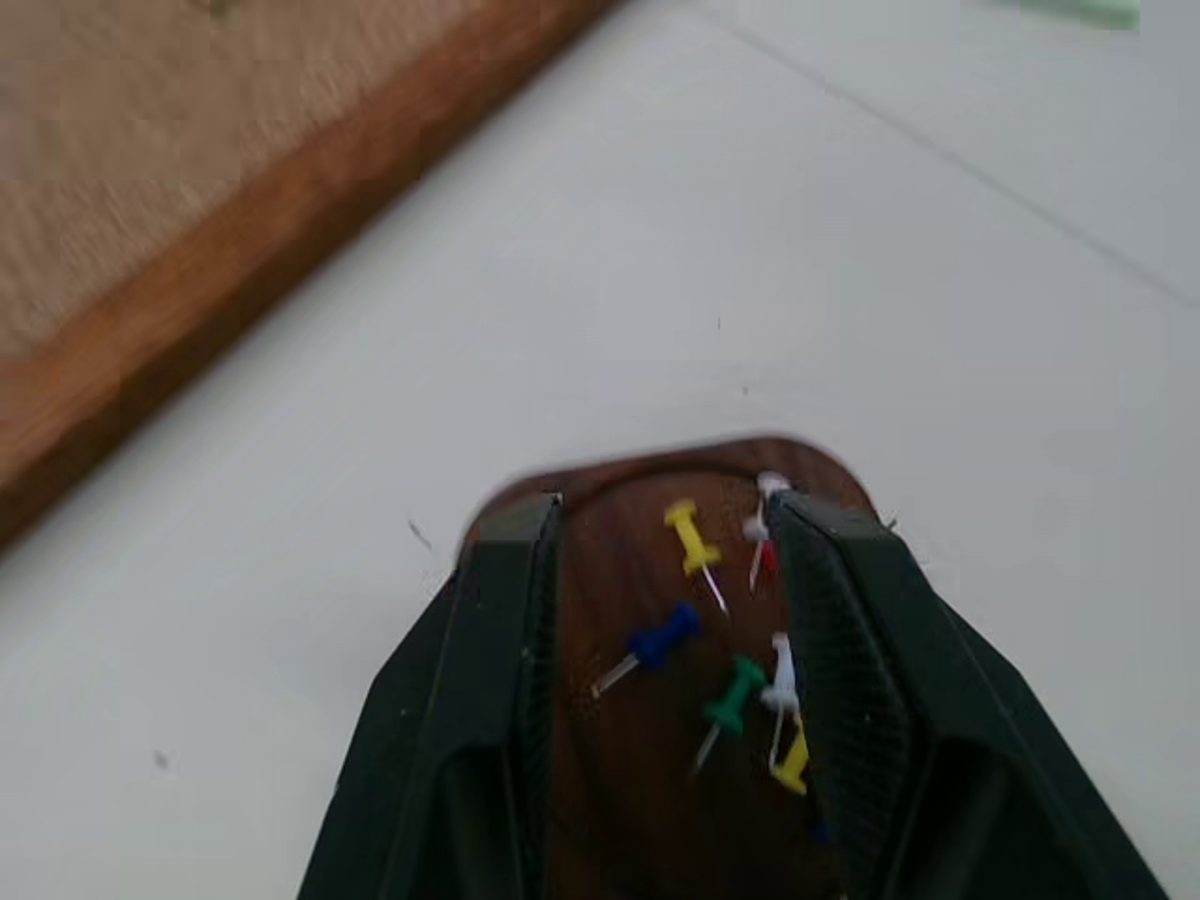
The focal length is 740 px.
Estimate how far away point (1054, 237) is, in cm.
21.8
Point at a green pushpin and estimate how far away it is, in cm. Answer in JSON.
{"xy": [722, 713], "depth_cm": 13.5}
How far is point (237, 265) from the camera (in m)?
0.15
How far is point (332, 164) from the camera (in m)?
0.16
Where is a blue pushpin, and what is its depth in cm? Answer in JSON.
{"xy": [647, 645], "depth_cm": 13.8}
